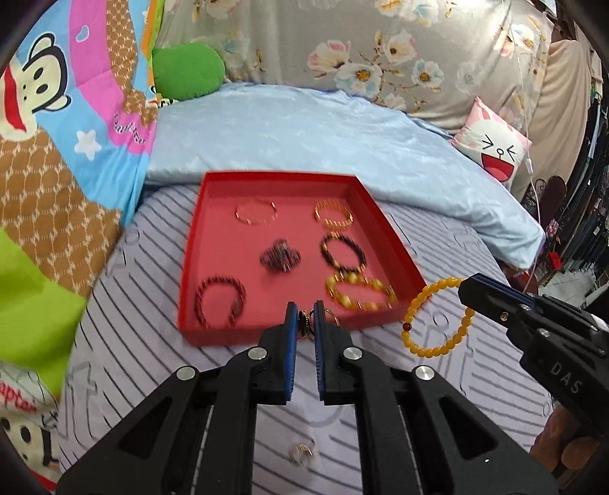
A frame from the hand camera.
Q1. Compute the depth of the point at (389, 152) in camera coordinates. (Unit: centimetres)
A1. 54.2 cm from the camera.

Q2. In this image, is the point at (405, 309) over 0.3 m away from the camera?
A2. no

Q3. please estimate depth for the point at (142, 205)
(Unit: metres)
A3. 0.316 m from the camera.

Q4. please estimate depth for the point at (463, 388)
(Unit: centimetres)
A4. Around 18.9 cm.

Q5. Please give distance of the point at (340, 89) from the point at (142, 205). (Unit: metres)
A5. It comes to 1.005 m.

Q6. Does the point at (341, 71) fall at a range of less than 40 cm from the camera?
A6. no

